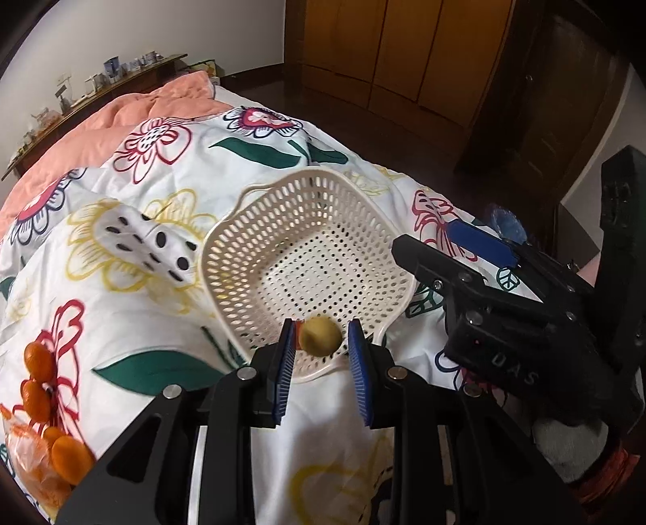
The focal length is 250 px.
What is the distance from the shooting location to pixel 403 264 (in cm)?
13.1

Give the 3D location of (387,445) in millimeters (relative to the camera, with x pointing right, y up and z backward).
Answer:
(47, -126, -135)

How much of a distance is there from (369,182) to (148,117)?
79.0 cm

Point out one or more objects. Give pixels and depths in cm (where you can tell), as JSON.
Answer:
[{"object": "clear bag", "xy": [32, 460]}, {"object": "white perforated basket", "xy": [282, 202], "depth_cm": 24.8}, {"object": "flowered quilt", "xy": [133, 307], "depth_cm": 15.5}, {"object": "small round yellow-brown fruit", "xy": [321, 336]}]

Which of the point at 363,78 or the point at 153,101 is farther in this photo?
the point at 363,78

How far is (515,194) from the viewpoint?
1394 mm

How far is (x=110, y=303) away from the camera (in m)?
0.14

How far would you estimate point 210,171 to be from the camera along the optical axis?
333mm

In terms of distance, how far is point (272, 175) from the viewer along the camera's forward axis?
0.33m

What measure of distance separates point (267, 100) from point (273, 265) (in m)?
2.63

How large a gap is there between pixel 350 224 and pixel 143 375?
9.04 inches

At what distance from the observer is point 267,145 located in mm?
398

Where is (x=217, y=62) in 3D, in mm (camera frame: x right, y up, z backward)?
(-1177, 2324, -1962)

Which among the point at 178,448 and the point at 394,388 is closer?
the point at 178,448

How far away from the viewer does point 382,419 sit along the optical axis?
6.3 centimetres

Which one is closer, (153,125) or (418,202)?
(418,202)

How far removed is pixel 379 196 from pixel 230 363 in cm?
29.5

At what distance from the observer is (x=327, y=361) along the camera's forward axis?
19.5 cm
